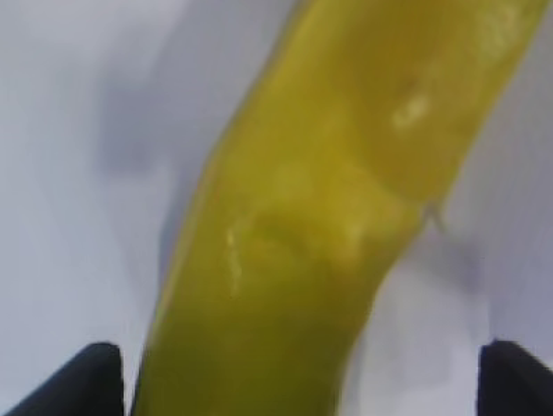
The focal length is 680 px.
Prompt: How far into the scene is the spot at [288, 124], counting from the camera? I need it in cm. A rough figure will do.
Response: 10 cm.

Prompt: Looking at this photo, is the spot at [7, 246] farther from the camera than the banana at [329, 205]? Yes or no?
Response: Yes.

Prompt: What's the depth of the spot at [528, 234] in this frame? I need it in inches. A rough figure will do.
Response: 5 in.

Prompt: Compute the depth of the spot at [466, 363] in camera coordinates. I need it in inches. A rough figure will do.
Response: 5 in.

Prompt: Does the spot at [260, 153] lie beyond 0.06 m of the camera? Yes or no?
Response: Yes.

